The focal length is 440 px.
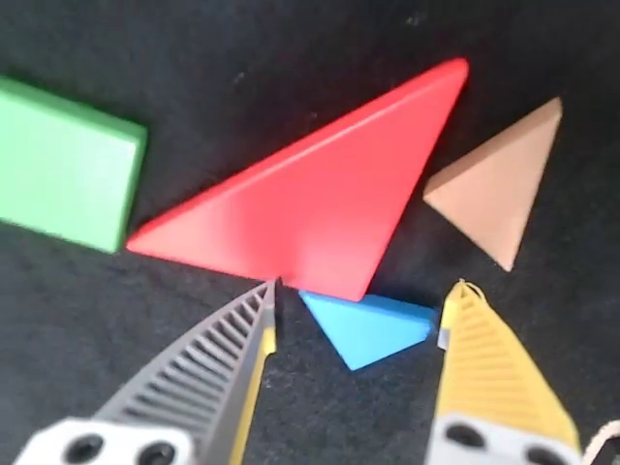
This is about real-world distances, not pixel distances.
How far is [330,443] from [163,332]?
7.6 cm

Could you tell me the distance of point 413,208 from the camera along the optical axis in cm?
12.5

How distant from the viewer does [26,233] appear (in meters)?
0.13

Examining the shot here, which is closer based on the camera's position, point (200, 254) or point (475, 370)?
point (475, 370)

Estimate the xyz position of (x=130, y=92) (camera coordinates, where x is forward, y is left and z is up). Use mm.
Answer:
(112, 43, 34)

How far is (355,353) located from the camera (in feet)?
0.45

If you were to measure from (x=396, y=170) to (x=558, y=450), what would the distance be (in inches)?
2.59

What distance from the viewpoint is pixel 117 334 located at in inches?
5.72

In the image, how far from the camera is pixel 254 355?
106 mm

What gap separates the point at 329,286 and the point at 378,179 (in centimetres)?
3.4

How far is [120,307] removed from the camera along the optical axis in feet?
0.46

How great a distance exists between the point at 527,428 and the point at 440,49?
0.275 ft

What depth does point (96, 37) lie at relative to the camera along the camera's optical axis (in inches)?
4.19

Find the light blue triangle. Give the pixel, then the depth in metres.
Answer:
(367, 328), 0.133 metres

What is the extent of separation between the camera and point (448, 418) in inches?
3.08

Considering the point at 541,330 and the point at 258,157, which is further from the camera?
the point at 541,330

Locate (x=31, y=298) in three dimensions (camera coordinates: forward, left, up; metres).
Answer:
(0.139, 0.084, -0.023)

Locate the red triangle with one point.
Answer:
(310, 199)

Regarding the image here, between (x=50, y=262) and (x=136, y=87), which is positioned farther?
(x=50, y=262)
